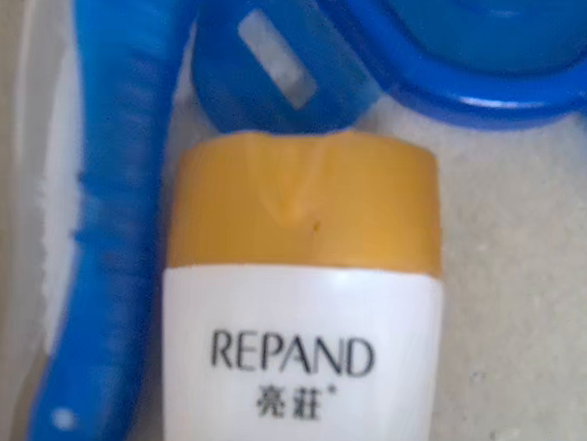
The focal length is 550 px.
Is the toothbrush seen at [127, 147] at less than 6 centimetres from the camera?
nope
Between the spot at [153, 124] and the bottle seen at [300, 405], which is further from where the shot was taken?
the spot at [153, 124]
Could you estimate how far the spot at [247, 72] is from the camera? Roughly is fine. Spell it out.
ten centimetres
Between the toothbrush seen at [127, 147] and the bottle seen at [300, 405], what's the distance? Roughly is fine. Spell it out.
five centimetres
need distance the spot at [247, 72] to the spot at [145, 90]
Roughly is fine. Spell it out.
two centimetres
